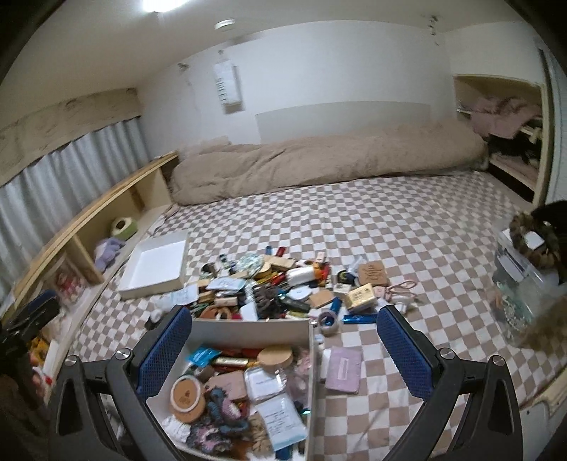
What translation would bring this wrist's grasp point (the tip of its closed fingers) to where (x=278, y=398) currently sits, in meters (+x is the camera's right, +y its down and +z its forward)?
(-0.013, 0.237, 0.189)

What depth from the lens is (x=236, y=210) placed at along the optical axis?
1.059m

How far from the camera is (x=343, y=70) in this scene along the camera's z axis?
0.979m

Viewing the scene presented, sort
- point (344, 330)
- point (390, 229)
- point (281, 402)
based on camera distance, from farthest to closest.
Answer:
point (390, 229) → point (344, 330) → point (281, 402)

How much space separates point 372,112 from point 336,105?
0.788ft

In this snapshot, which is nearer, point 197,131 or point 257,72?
point 257,72

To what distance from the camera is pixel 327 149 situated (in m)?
1.079

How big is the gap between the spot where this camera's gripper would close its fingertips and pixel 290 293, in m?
0.446

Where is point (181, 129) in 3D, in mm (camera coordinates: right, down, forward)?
(-735, -808, 1268)

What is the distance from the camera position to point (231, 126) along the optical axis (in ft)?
4.111

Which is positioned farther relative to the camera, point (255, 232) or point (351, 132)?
point (351, 132)

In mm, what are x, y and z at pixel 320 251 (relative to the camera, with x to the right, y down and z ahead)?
(110, 23, 694)

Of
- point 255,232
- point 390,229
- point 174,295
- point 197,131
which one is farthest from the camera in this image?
point 197,131

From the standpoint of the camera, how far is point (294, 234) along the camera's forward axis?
0.796 metres

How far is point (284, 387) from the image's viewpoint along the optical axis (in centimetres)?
34.2

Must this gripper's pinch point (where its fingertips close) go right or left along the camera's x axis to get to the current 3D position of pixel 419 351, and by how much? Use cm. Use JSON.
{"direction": "right", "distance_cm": 5.3}

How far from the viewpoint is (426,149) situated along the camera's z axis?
899 mm

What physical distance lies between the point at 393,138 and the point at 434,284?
2.831 feet

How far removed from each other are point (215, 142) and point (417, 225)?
1209 millimetres

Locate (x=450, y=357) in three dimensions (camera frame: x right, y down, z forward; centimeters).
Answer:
(6.5, 4.5, 5.9)

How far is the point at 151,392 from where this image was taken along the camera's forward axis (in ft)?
0.200

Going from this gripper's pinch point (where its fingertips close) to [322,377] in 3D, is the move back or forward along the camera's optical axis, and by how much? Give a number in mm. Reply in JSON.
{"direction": "forward", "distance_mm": 225}

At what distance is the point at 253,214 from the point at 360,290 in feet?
2.103

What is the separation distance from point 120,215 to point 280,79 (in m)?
1.268

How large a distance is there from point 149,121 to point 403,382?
1.935 metres

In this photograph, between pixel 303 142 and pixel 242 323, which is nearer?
pixel 242 323

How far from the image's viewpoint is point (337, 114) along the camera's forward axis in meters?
1.157
